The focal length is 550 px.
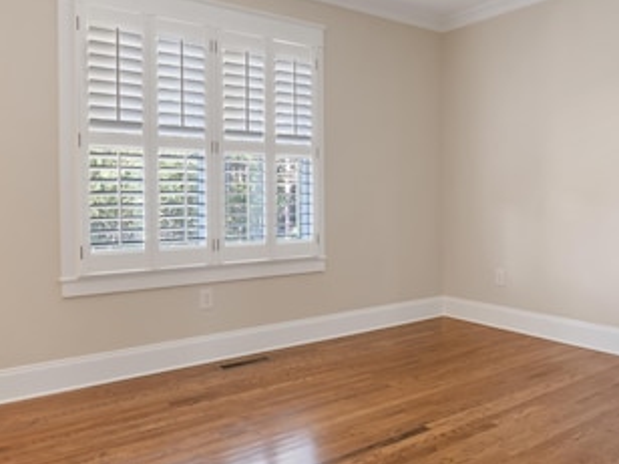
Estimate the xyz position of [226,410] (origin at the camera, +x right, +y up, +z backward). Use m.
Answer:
(-0.41, -0.92, -2.99)

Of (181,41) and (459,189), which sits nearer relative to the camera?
(181,41)

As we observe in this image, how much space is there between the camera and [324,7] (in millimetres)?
4231

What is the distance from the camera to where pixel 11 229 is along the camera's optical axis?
128 inches

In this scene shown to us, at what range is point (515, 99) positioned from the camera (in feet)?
14.1

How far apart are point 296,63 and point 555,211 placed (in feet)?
7.47

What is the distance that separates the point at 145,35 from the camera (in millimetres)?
3510

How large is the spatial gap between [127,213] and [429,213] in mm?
2620

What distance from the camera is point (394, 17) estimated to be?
4.58 meters

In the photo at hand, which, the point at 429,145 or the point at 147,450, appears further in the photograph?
the point at 429,145

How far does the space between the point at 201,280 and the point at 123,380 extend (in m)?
0.76

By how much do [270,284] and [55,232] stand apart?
56.9 inches

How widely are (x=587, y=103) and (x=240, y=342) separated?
3029 mm

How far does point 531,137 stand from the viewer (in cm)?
420

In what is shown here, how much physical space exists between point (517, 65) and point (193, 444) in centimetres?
359

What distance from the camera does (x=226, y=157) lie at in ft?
12.6

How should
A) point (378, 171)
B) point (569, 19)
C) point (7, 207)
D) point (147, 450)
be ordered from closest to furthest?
point (147, 450) → point (7, 207) → point (569, 19) → point (378, 171)

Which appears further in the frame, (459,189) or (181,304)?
(459,189)

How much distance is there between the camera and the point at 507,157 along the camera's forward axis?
174 inches

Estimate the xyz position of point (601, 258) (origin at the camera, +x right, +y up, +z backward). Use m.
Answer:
(2.11, -0.18, -3.76)

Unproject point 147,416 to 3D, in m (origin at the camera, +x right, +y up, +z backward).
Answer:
(-0.79, -0.92, -2.96)

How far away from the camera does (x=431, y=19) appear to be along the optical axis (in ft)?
15.7

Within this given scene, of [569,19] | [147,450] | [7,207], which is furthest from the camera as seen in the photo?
[569,19]
